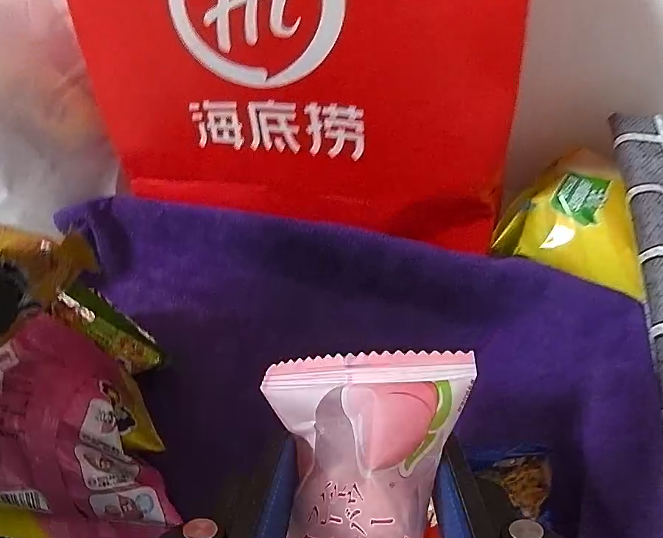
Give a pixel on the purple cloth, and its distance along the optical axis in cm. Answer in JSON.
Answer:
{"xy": [324, 300], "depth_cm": 24.1}

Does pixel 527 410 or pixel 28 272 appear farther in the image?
pixel 527 410

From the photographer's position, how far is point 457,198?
8.31 inches

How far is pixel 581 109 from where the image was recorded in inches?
10.01

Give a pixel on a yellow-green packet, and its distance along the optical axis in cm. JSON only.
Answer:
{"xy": [568, 219], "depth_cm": 21.7}

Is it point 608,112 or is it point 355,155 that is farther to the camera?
point 608,112

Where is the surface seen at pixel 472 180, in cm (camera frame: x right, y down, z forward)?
(6.5, -4.3, 20.3)

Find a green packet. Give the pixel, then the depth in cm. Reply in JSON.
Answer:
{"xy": [110, 329], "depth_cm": 19.0}

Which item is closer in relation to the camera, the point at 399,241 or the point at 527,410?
the point at 527,410

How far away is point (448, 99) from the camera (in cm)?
17.8

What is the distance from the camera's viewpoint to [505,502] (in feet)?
0.260

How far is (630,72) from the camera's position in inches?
8.87

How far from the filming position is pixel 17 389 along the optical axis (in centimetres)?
14.3

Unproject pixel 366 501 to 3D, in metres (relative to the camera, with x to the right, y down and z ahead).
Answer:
(0.007, 0.052, 0.091)

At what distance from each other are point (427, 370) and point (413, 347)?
0.393 feet

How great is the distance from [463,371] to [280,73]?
155 mm

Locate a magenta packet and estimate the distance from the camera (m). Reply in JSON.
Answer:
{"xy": [74, 447], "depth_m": 0.136}

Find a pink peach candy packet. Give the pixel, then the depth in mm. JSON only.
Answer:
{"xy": [365, 475], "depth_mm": 93}

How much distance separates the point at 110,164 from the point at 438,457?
11.54 inches

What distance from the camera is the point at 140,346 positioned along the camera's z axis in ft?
0.647

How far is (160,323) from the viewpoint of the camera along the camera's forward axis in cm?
24.4
